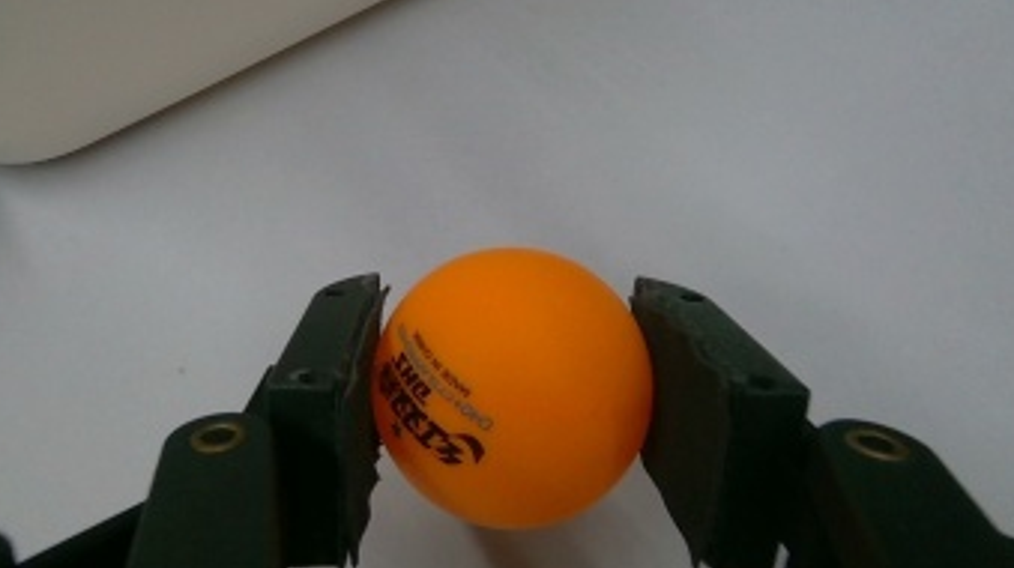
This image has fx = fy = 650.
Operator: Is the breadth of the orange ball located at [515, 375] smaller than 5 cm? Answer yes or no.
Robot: yes
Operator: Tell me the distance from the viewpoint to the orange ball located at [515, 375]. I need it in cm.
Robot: Somewhere near 6.9 cm.
